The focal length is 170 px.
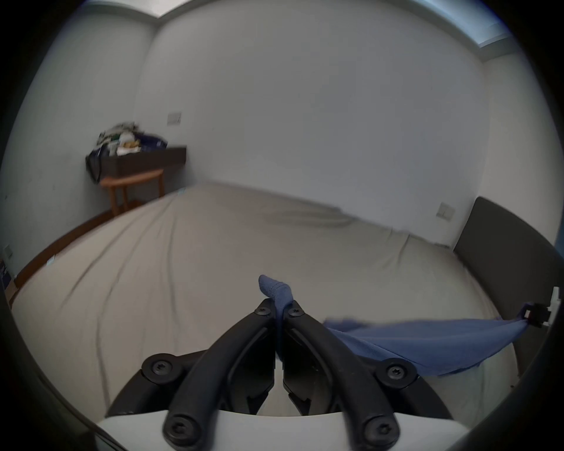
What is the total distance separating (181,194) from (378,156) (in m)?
1.153

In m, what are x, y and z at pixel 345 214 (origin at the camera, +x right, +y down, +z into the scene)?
(0.394, -0.076, 0.998)

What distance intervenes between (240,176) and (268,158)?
0.780 ft

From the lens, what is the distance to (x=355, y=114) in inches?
29.86

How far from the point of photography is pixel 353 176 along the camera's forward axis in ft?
2.996

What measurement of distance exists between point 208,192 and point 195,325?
796 mm

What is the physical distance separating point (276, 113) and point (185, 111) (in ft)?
2.467

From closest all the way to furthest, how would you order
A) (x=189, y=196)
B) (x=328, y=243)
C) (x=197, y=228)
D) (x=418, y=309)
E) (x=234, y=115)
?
(x=418, y=309)
(x=197, y=228)
(x=328, y=243)
(x=189, y=196)
(x=234, y=115)

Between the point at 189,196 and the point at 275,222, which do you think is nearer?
the point at 275,222

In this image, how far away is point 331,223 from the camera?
834 millimetres

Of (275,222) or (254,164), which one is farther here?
(254,164)

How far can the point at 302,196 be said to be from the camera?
1.047 metres

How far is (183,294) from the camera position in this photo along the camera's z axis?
320mm

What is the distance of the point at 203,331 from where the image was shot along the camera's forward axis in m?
0.260

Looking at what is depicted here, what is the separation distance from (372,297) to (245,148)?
105.6 centimetres

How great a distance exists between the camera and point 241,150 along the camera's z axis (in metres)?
1.008

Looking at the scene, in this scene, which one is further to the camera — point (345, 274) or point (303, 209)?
point (303, 209)

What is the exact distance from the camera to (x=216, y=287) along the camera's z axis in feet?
1.197

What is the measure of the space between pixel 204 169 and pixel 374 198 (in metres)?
1.200

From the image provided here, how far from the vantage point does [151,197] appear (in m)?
1.299

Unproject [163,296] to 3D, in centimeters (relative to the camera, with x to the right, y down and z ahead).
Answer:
(-27.1, 15.9, 29.8)

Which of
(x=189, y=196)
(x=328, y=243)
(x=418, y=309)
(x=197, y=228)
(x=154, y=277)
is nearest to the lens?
(x=154, y=277)

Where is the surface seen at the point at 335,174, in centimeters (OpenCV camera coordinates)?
(31.7, -31.0, 93.9)
